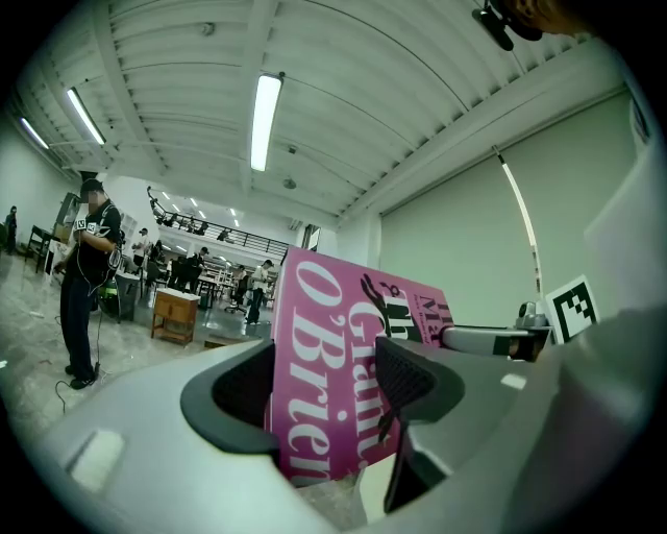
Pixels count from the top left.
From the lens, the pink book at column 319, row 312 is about 0.1 meters away.
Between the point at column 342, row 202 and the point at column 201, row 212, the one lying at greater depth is the point at column 201, row 212.
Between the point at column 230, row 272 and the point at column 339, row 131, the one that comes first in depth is the point at column 339, row 131.
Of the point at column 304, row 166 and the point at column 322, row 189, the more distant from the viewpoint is the point at column 322, row 189.
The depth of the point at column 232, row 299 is 4.1 meters.
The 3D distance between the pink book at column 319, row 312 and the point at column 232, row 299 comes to 5.0 meters.
